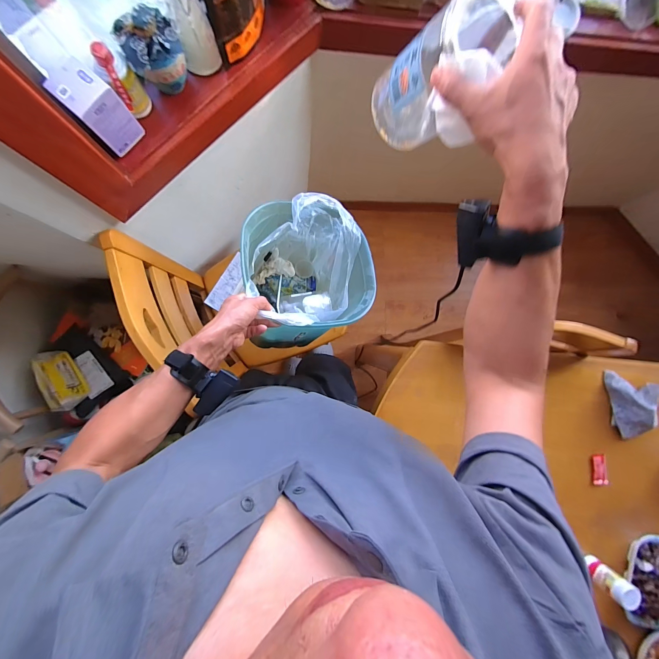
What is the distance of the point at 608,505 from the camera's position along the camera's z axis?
826 mm

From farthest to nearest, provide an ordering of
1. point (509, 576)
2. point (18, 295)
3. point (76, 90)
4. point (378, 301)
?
point (378, 301), point (18, 295), point (76, 90), point (509, 576)

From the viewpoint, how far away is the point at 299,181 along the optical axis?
1101 millimetres

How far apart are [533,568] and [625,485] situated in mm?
914

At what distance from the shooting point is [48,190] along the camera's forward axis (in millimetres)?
475

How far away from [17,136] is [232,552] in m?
0.543

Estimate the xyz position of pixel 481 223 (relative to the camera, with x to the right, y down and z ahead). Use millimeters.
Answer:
(160, -112, 330)

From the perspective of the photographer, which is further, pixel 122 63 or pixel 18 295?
pixel 18 295

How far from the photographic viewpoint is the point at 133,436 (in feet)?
1.251

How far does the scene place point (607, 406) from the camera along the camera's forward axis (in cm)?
82.5

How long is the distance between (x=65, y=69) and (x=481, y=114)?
0.581m

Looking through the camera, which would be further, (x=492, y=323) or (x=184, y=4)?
(x=184, y=4)

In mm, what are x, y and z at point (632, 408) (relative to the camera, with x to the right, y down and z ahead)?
(767, 200, 792)

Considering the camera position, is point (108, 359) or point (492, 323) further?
point (108, 359)

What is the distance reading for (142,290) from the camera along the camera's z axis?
66.8cm

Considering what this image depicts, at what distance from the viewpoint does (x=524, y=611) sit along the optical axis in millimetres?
199

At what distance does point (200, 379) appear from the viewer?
440 mm

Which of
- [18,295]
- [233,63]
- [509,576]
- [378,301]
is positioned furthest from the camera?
[378,301]

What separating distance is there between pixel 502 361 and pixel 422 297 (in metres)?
1.212

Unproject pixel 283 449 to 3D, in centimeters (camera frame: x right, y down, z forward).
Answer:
(-5.3, 13.8, 36.1)

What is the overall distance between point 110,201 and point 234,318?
1.140 feet

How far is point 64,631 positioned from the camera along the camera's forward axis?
14.9 cm

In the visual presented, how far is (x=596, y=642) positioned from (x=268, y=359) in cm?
99.0
